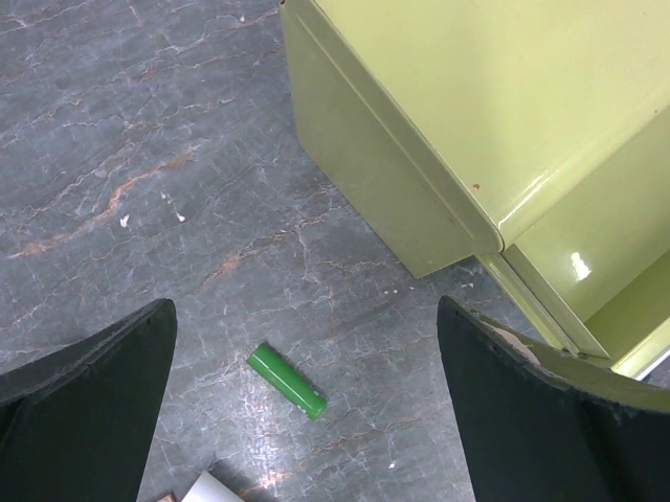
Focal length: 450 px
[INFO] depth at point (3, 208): 36.6 cm
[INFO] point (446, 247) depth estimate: 25.0 cm
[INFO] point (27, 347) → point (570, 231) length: 41.1 cm
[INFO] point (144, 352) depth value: 11.7 cm
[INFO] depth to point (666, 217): 30.0 cm
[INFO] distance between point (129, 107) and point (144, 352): 33.1 cm
